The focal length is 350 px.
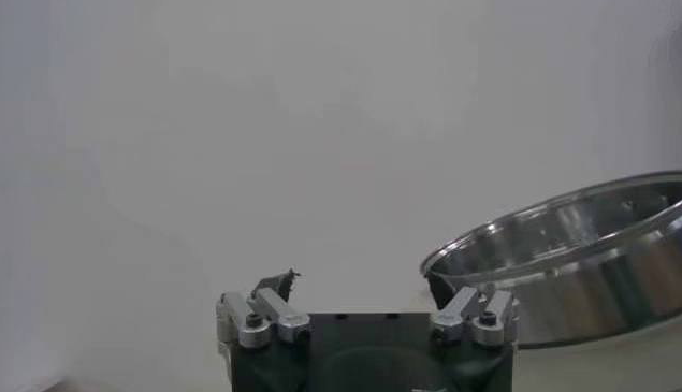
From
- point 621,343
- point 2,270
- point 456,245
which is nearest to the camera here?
point 621,343

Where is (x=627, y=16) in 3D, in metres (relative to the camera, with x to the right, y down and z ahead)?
(0.662, -0.413, 0.806)

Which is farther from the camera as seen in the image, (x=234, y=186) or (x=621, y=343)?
(x=234, y=186)

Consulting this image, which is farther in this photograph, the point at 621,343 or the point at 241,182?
the point at 241,182

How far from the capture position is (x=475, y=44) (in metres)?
0.754

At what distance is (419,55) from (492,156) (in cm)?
26.1

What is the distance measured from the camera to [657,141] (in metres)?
0.788

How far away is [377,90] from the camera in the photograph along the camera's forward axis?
72.0 cm

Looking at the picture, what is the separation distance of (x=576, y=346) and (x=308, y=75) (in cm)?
61.1

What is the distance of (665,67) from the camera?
807 millimetres

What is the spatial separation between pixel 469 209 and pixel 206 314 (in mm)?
557

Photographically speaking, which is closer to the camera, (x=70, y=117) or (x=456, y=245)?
(x=456, y=245)

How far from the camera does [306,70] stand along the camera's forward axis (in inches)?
27.67

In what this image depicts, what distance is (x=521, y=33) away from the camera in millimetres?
770

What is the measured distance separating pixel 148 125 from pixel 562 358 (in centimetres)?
70.9

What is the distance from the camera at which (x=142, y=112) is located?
2.155 feet

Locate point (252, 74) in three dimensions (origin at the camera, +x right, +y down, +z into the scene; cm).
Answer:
(-17.1, -23.6, 68.7)

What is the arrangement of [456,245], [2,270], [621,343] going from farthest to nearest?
[2,270]
[456,245]
[621,343]

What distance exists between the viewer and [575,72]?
2.555ft

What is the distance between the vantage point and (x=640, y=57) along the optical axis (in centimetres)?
80.2

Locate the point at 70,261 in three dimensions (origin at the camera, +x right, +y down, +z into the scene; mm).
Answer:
(-494, 119, 640)

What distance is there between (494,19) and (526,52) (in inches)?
3.93

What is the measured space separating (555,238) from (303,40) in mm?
570
